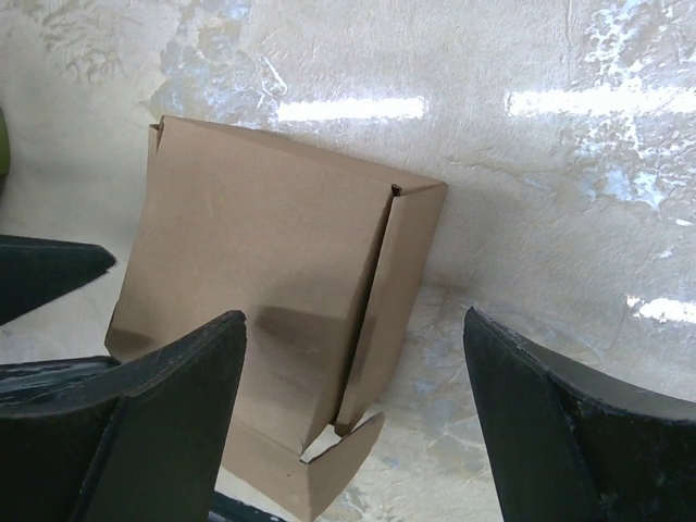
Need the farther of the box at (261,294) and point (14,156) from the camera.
I think point (14,156).

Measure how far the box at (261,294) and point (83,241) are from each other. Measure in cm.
Looks like 22.9 cm.

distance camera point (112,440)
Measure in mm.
I'd estimate 69 mm.

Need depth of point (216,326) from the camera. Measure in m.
It's 0.126 m away.

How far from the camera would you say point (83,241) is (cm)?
Depth: 31.2 cm.

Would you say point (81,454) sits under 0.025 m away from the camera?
No.

